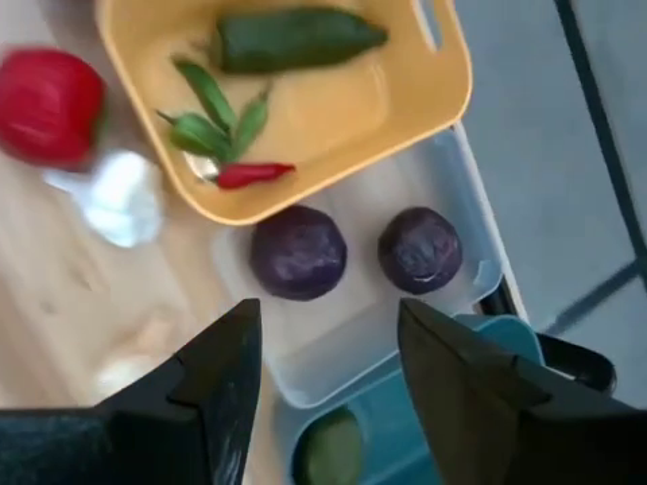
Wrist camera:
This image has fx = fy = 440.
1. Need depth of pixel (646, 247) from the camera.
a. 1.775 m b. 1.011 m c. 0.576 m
a. 1.775 m
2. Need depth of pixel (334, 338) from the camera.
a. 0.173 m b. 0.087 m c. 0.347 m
c. 0.347 m
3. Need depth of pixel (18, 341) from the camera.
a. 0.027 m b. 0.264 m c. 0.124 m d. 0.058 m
b. 0.264 m
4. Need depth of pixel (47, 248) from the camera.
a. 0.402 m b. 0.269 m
b. 0.269 m
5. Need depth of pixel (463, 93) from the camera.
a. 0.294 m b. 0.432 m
a. 0.294 m
